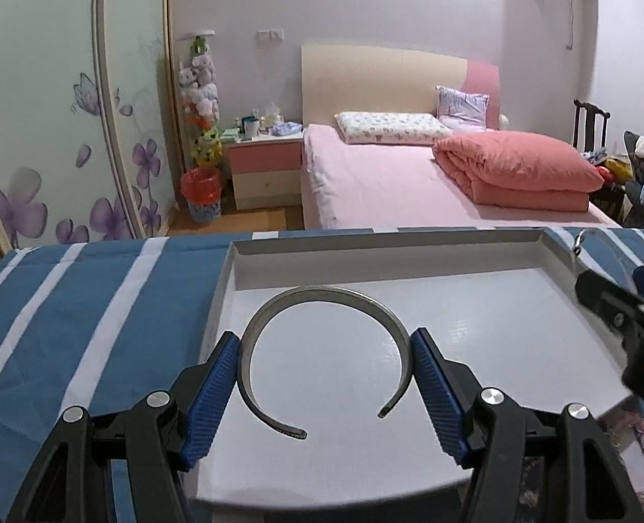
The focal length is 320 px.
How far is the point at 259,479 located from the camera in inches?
5.42

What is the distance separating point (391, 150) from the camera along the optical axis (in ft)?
5.22

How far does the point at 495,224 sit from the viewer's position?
100.0 cm

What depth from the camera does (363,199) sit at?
112.3 centimetres

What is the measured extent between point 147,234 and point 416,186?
4.557 feet

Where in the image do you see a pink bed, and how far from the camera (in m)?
(404, 177), 1.292 m

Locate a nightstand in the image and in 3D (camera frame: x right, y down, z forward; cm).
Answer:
[265, 168], at (-34.7, -57.0, 185.8)

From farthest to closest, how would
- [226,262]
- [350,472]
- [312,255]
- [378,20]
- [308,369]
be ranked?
1. [378,20]
2. [312,255]
3. [226,262]
4. [308,369]
5. [350,472]

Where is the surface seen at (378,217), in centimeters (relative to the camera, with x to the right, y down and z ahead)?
(18.6, -14.6, 102.5)

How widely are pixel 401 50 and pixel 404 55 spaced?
0.127 feet

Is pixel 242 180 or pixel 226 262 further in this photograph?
pixel 242 180

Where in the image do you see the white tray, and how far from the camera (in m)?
[386, 255], 0.281 m

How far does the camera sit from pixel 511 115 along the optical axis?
2063mm

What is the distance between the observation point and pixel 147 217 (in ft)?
5.05

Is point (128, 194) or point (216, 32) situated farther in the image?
point (216, 32)

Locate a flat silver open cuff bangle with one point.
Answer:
(321,295)

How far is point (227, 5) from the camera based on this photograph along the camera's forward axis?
4.900 feet

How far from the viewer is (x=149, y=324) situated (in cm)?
23.0

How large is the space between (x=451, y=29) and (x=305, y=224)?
5.895 ft

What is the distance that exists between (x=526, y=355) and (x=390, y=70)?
2.12m

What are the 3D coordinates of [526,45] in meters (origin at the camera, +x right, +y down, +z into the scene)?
(1.666, -1.750, 1.710)
